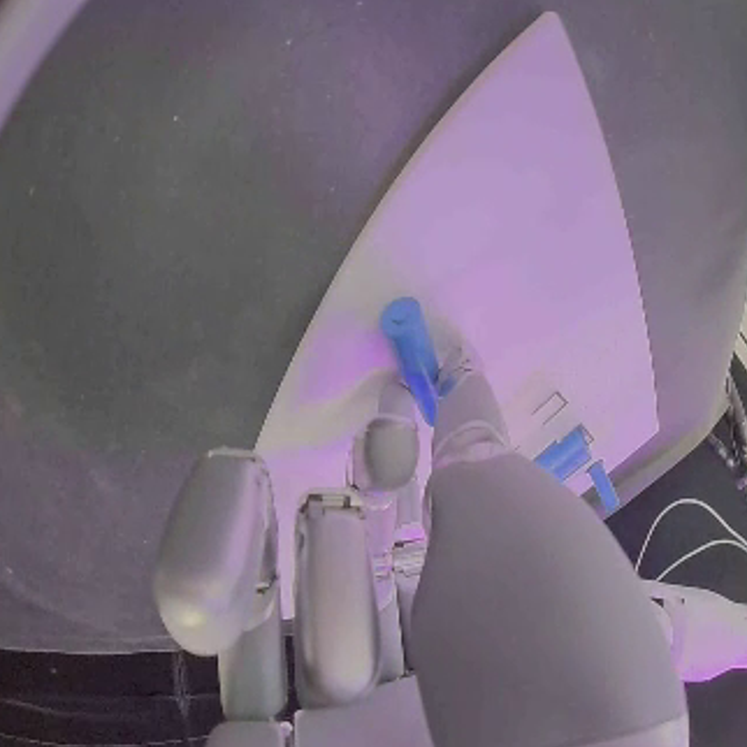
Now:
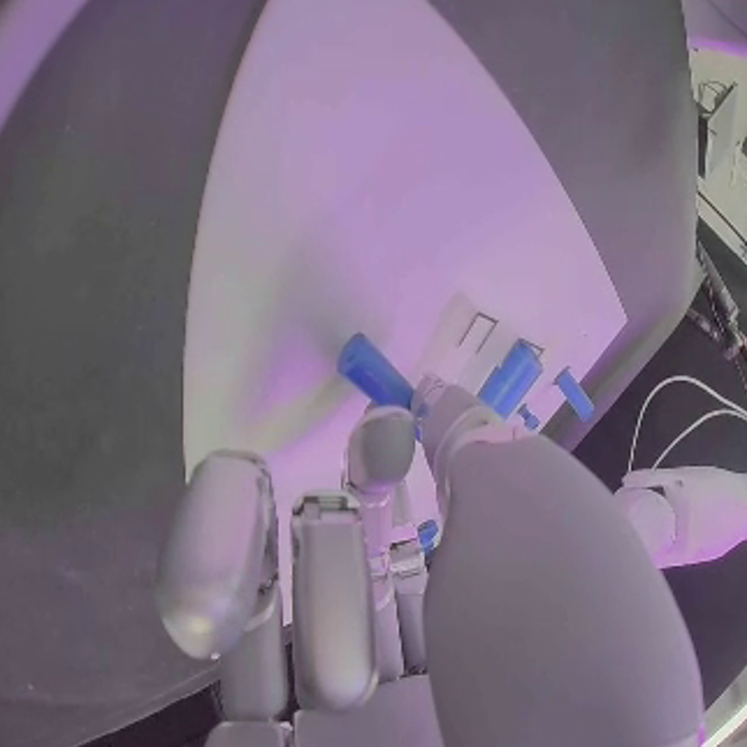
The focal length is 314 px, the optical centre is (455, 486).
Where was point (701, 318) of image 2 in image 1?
[720, 445]
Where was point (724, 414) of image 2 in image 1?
[730, 544]
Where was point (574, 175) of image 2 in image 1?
[653, 294]
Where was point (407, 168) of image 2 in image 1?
[543, 248]
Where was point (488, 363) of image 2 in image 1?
[549, 435]
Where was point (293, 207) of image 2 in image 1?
[453, 239]
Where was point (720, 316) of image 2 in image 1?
[737, 446]
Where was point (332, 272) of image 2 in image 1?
[460, 309]
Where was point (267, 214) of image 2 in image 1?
[432, 235]
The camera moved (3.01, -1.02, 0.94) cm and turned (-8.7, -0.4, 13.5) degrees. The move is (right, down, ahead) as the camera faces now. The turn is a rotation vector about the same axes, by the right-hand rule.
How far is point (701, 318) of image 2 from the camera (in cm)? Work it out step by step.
Match in image 1: (720, 445)
Lens distortion: too large to triangulate
Depth ≈ 55.3 cm
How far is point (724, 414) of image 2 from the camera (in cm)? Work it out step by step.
Match in image 1: (730, 544)
Lens distortion: too large to triangulate
Depth ≈ 55.0 cm
